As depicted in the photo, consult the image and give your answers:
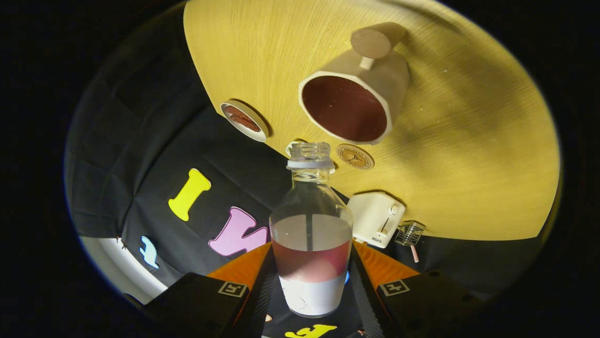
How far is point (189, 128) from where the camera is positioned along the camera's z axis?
876 millimetres

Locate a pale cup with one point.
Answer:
(388, 79)

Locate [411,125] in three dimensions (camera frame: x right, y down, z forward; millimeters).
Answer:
(186, -87, 236)

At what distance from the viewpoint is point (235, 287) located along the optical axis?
6.8 cm

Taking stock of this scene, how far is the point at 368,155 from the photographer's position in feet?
1.27

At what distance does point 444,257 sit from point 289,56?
1.35 meters

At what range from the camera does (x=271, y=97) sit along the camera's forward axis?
0.39 metres

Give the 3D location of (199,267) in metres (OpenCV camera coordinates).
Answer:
(-0.579, 0.611, 0.670)

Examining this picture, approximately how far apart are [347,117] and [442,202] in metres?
0.42

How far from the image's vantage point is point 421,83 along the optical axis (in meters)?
0.16

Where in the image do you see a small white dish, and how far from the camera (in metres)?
[243,120], 0.585 metres

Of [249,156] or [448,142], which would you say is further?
[249,156]

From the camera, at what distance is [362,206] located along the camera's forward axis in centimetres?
50.3

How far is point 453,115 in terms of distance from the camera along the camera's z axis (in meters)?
0.16

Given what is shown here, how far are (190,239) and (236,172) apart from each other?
1.668ft

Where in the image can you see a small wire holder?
[409,233]

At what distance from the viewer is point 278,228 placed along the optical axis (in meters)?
0.11

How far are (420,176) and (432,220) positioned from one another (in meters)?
0.35

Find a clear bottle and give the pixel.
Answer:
(310, 225)

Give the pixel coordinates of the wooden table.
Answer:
(472, 152)

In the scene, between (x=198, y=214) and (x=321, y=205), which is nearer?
(x=321, y=205)

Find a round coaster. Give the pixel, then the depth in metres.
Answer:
(355,156), 0.425 metres
